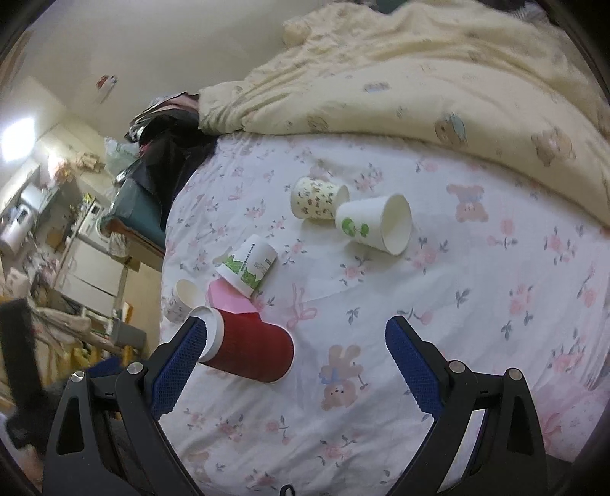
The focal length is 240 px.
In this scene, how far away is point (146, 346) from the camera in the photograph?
135.3cm

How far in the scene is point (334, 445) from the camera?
18.8 centimetres

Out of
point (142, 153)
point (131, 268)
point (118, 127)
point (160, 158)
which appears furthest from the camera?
point (118, 127)

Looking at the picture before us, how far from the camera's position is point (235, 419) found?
0.873ft

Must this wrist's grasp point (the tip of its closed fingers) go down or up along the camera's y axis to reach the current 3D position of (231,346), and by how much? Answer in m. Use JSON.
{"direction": "down", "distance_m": 0.055}

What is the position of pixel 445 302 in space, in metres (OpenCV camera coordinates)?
(0.160, 0.052, 0.210)

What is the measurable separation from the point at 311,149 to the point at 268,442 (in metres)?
0.53

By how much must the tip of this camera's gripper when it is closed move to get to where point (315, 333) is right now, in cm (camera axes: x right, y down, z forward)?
(2.4, 6.4, 15.6)

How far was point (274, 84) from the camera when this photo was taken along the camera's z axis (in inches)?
24.61

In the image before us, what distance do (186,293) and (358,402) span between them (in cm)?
34.5

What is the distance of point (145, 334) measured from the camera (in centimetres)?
141.3

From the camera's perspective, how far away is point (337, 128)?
41.8 centimetres

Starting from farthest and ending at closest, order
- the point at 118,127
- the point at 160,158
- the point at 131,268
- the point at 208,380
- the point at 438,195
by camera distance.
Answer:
the point at 118,127 > the point at 131,268 > the point at 160,158 > the point at 208,380 > the point at 438,195

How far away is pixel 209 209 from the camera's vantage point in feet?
1.90

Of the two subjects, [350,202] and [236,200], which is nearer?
[350,202]

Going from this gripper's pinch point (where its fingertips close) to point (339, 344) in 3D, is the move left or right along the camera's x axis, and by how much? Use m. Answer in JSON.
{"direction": "right", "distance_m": 0.051}

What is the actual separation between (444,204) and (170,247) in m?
0.63

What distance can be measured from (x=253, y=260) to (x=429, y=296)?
242 millimetres

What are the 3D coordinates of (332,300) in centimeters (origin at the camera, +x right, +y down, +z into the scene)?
(4.8, 5.9, 29.6)

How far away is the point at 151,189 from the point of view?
64.7 centimetres

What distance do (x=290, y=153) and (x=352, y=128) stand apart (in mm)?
173

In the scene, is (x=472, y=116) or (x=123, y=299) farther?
(x=123, y=299)

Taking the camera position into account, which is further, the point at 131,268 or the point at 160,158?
the point at 131,268

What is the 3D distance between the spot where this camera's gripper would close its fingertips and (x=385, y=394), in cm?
15.6

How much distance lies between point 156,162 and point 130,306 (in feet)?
5.49

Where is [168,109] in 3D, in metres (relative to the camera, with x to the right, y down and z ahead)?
(-0.691, -0.788, 0.966)

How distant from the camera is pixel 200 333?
10.5 cm
